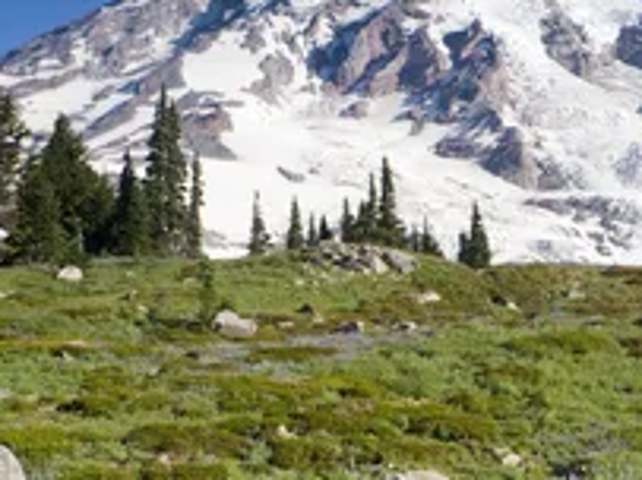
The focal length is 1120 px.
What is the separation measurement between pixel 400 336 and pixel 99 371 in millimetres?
15849

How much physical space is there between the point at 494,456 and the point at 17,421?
11.8 m

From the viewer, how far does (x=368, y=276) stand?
3000 inches

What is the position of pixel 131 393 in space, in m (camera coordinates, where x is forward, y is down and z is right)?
(33.34, 4.29, -5.13)

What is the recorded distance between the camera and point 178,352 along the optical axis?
150 ft

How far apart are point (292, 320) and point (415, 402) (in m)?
25.5

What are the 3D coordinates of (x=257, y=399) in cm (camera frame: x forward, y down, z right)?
(3258, 447, -165)

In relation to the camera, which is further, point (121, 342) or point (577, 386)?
point (121, 342)

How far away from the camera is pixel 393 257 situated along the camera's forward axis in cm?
8048

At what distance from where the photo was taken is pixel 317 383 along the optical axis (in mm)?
35399

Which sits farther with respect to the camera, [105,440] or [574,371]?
[574,371]

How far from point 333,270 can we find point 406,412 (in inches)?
1829

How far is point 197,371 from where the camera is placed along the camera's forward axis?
39438 millimetres

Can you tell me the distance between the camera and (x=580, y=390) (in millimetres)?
35757

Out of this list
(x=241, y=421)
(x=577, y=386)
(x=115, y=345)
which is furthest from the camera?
(x=115, y=345)

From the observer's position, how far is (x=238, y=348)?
46.3m

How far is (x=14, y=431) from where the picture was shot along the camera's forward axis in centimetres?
2598

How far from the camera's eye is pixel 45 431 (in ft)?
86.9

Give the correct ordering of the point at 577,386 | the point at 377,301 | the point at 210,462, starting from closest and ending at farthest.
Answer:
the point at 210,462, the point at 577,386, the point at 377,301

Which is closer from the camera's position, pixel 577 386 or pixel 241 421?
pixel 241 421

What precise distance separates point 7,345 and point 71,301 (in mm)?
19158

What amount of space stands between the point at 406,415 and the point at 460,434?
7.54ft

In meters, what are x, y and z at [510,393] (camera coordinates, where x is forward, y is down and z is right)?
(34.95, 4.84, 5.94)
